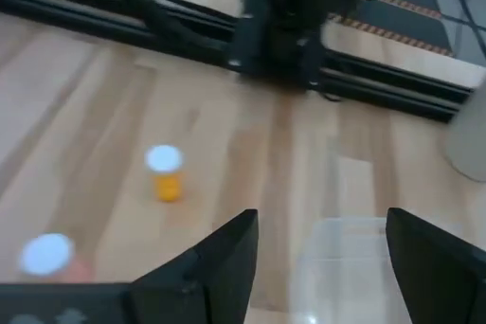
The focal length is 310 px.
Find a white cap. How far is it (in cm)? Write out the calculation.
Pixel: (47, 252)
Opposite edges: (46, 234), (46, 275)
Apparent size = 275 - 234 = 41 px
Real size ≈ 2.6 cm
Distance = focal length × real size / apparent size = 310 × 2.6 / 41 = 19.7 cm
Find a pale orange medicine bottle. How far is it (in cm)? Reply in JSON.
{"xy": [163, 155], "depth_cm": 25.0}
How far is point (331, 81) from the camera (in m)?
0.421
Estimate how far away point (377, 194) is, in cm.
36.2
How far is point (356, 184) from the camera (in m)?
0.362
